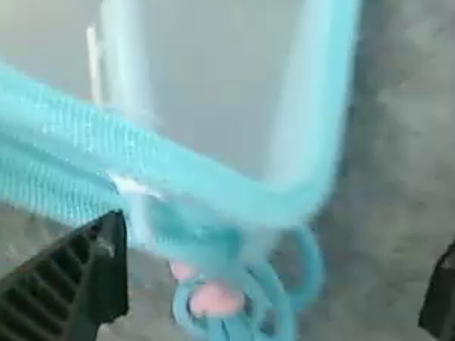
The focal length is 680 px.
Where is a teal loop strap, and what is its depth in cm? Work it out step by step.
Location: (265, 328)
Edges: (193, 337), (324, 276)
Span in pixels = sqrt((324 - 193)^2 + (337 - 276)^2) = 145 px
True span: about 4.8 cm
Depth = focal length * true span / span in pixels = 680 * 4.8 / 145 = 22.5 cm
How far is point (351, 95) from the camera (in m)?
0.238
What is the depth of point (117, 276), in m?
0.124
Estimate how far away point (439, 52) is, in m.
0.242
